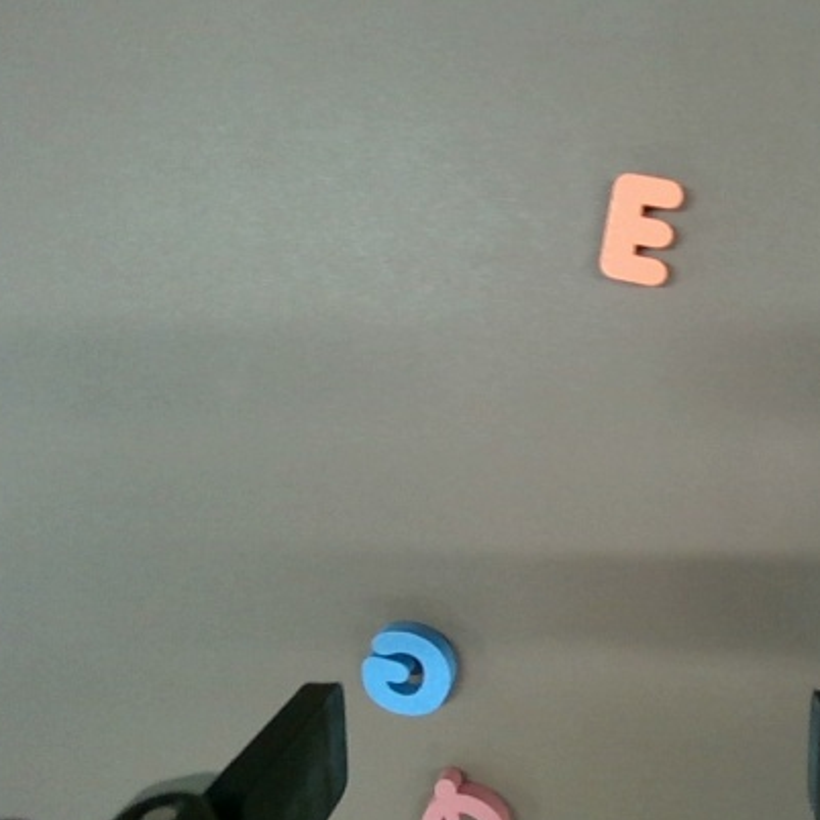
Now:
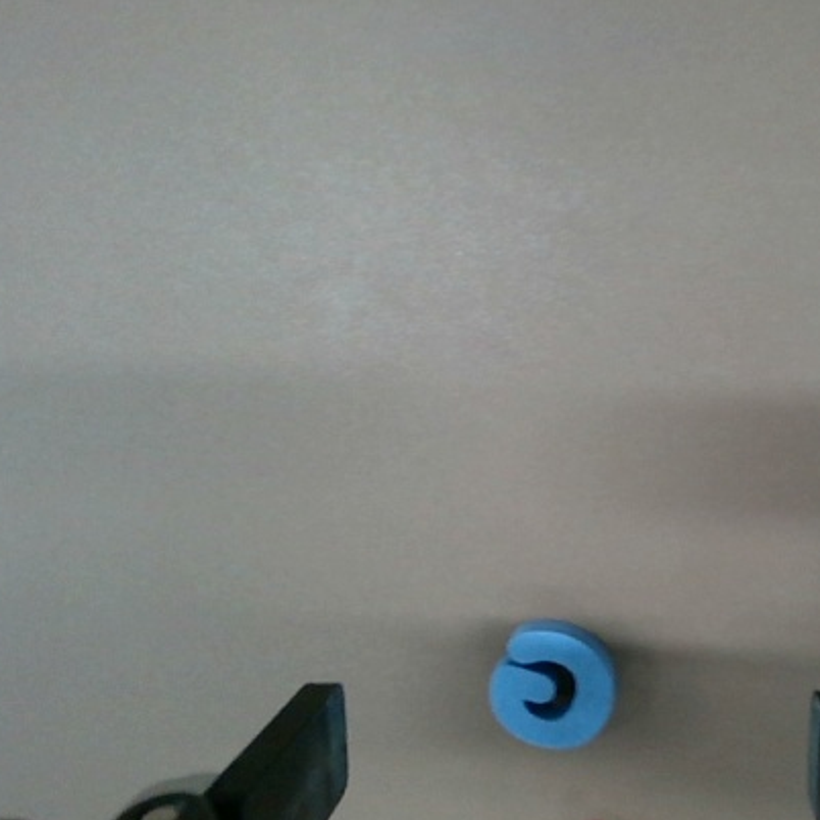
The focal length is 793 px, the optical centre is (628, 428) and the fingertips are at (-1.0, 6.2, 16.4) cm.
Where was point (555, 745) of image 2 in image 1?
[412, 712]
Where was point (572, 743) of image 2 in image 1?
[424, 710]
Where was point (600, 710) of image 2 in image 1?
[443, 687]
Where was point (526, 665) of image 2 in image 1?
[386, 656]
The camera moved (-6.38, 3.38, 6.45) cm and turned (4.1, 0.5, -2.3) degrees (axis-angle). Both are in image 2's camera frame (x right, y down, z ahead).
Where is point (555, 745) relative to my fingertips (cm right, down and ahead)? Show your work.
Same point in image 1: (412, 712)
Lens distortion: small
With the camera's turn undone = (412, 712) rotated by (-4.1, -0.5, 2.3) degrees = (385, 769)
Disparity in x = 385 − 555 = -170 px
Pixels from centre = 385 − 628 = -243 px
Depth = (focal length × move right − pixels from centre × move ahead) ÷ disparity = (793 × (-6.38) − (-243) × 6.45) ÷ (-170) = (-5059.34 − (-1567.35)) ÷ (-170) = -3491.99 ÷ (-170) = 20.5 cm
Right of the camera = (x − centre x) × depth ÷ focal length = (555 − 628) × 20.5 ÷ 793 = -1.9 cm
Down from the camera = (y − centre y) × depth ÷ focal length = (745 − 428) × 20.5 ÷ 793 = 8.2 cm
Offset = (right, down, depth) − fingertips = (-1.9, 8.2, 20.5) − (-1.0, 6.2, 16.4) = (-0.9, 2.0, 4.1) cm
Between the fingers? no
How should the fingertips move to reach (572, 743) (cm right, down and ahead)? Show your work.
Same point in image 1: (424, 710)
Lens distortion: small
With the camera's turn undone = (424, 710) rotated by (-4.1, -0.5, 2.3) degrees = (398, 768)
Disparity in x = 398 − 572 = -174 px
Pixels from centre = 398 − 628 = -230 px
Depth = (focal length × move right − pixels from centre × move ahead) ÷ disparity = (793 × (-6.38) − (-230) × 6.45) ÷ (-174) = (-5059.34 − (-1483.5)) ÷ (-174) = -3575.84 ÷ (-174) = 20.6 cm
Right of the camera = (x − centre x) × depth ÷ focal length = (572 − 628) × 20.6 ÷ 793 = -1.5 cm
Down from the camera = (y − centre y) × depth ÷ focal length = (743 − 428) × 20.6 ÷ 793 = 8.2 cm
Offset = (right, down, depth) − fingertips = (-1.5, 8.2, 20.6) − (-1.0, 6.2, 16.4) = (-0.5, 2.0, 4.2) cm
Between the fingers? no
